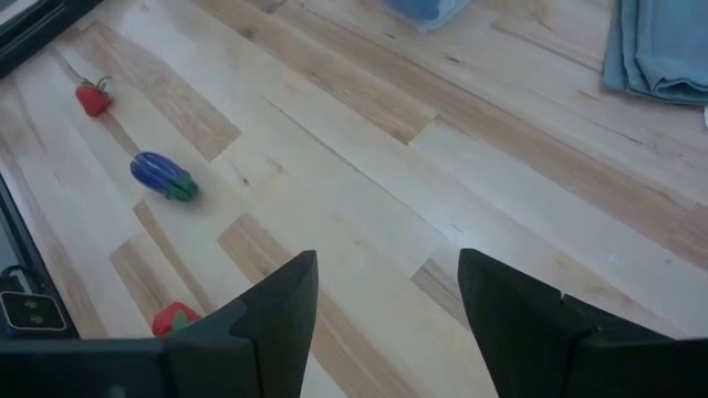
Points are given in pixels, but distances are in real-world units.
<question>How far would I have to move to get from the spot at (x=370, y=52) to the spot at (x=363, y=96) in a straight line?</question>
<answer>about 2.3 inches</answer>
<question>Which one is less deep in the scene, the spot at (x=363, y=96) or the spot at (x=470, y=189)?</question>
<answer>the spot at (x=470, y=189)</answer>
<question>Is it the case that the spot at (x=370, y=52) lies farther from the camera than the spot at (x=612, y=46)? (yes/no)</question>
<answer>yes</answer>
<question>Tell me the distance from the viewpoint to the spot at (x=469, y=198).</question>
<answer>about 11.4 inches</answer>
